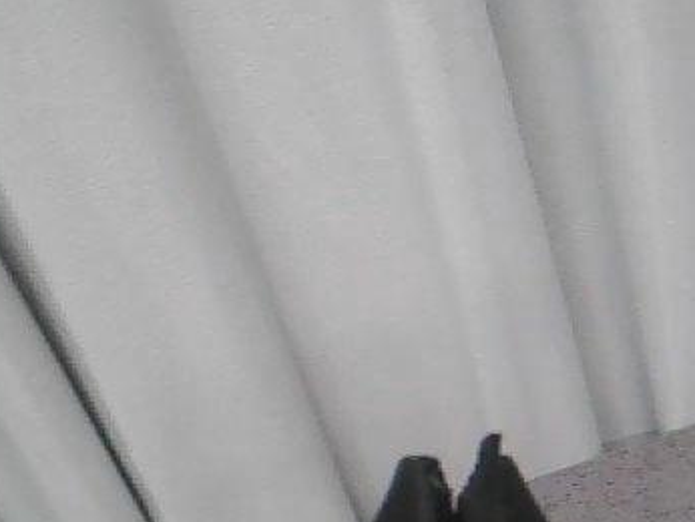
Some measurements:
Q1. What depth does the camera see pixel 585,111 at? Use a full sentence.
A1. Relative to the camera, pixel 585,111 sits at a depth of 532mm.

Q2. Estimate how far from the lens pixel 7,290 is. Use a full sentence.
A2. Measured from the camera, pixel 7,290 is 499mm away.

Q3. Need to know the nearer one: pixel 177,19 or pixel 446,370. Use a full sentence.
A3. Comparing pixel 177,19 and pixel 446,370, the smaller distance from the camera belongs to pixel 177,19.

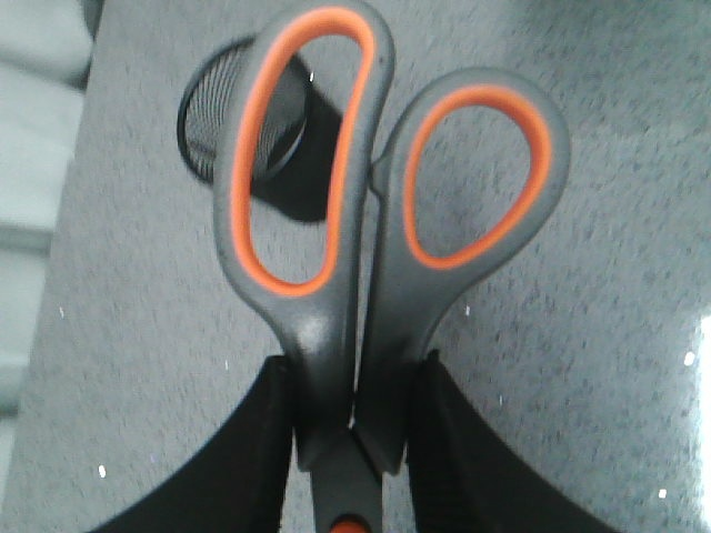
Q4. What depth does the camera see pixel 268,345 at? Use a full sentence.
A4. Relative to the camera, pixel 268,345 sits at a depth of 382mm.

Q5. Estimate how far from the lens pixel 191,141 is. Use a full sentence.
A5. Measured from the camera, pixel 191,141 is 325mm away.

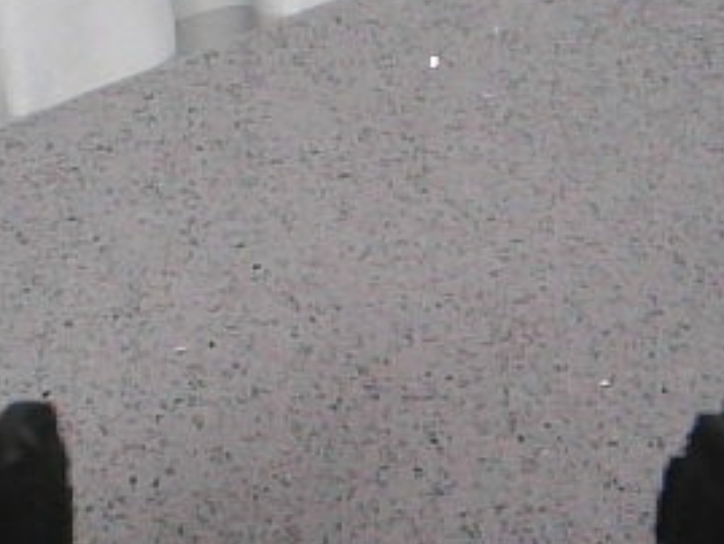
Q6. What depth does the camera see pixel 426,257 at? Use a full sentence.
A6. Relative to the camera, pixel 426,257 sits at a depth of 487mm.

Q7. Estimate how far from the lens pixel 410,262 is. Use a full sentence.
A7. Measured from the camera, pixel 410,262 is 485mm away.

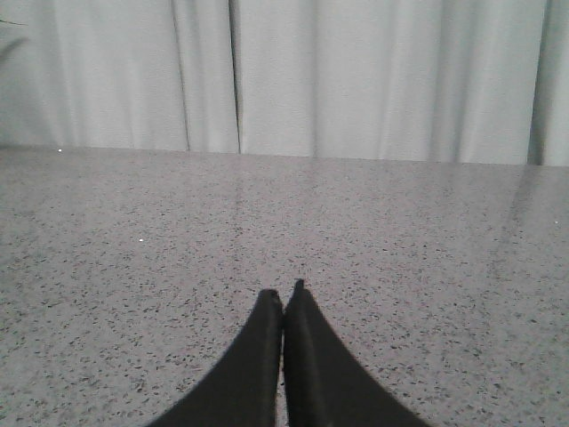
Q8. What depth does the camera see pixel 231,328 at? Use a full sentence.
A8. Relative to the camera, pixel 231,328 sits at a depth of 262mm.

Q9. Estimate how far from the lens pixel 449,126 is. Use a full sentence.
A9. Measured from the camera, pixel 449,126 is 610mm away.

